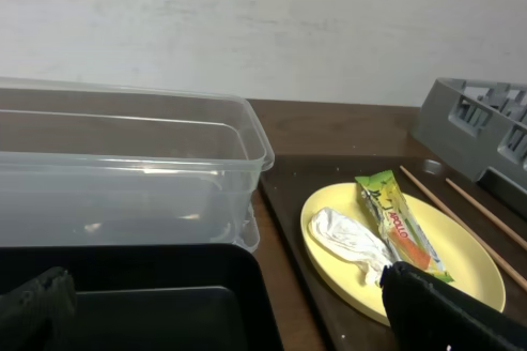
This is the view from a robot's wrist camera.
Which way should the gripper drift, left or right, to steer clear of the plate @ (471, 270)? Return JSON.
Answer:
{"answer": "left"}
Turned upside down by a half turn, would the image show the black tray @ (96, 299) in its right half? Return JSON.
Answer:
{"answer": "yes"}
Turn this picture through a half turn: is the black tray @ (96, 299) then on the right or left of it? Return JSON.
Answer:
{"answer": "right"}
